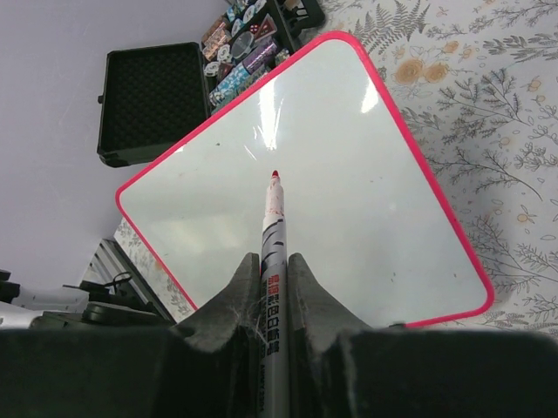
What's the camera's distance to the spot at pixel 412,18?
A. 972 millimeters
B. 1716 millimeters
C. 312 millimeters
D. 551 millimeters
D
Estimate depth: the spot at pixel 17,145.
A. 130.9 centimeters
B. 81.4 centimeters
B
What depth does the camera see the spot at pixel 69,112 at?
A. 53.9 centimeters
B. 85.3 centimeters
B
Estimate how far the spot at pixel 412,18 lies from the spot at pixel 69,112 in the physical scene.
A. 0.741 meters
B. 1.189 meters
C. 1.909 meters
A
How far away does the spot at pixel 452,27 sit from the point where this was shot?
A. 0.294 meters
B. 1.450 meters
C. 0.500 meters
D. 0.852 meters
C
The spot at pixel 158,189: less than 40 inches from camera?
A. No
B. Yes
B
